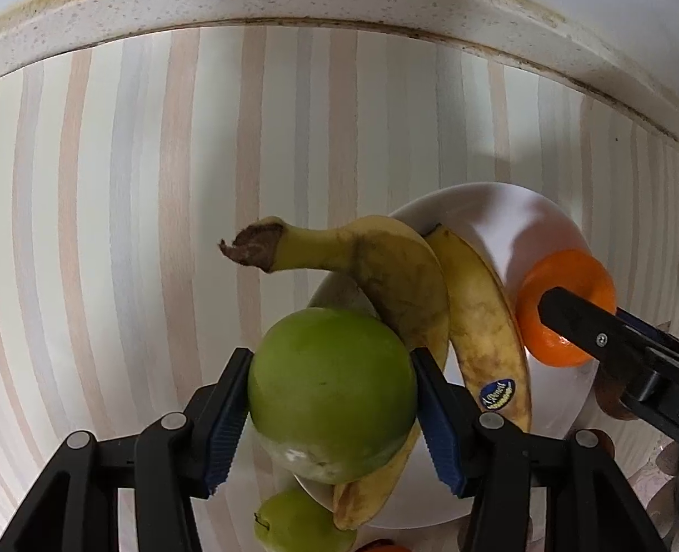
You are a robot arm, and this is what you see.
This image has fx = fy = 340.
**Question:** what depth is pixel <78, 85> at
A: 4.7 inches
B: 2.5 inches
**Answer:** A: 4.7 inches

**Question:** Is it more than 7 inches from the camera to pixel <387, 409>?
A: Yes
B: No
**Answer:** B: No

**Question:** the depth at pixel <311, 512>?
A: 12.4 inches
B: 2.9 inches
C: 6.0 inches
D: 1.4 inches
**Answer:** C: 6.0 inches

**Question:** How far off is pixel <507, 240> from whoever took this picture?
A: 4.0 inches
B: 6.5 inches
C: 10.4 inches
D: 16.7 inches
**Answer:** B: 6.5 inches

